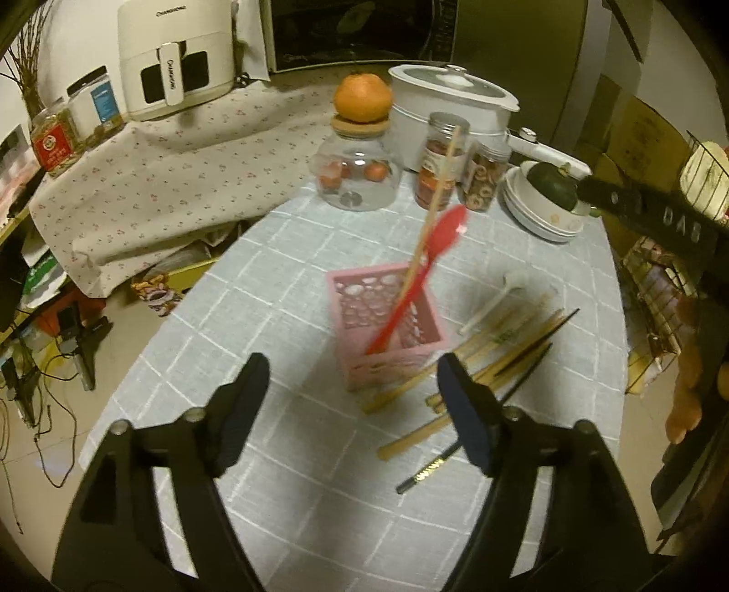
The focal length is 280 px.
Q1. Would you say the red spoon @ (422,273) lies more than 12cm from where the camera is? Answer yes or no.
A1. yes

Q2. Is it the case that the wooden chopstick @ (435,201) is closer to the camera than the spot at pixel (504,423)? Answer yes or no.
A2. no

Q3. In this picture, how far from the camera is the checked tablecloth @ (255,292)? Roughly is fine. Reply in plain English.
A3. 32cm from the camera.

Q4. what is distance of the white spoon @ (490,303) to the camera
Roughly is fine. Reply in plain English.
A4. Close to 32cm.

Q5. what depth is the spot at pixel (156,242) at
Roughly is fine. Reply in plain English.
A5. It's roughly 48cm from the lens.

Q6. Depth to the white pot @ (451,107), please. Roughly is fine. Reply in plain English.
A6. Approximately 33cm.

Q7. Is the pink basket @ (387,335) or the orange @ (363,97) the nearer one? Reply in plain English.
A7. The pink basket is closer.

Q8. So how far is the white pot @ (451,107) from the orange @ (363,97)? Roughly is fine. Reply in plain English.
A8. Straight line: 14cm.

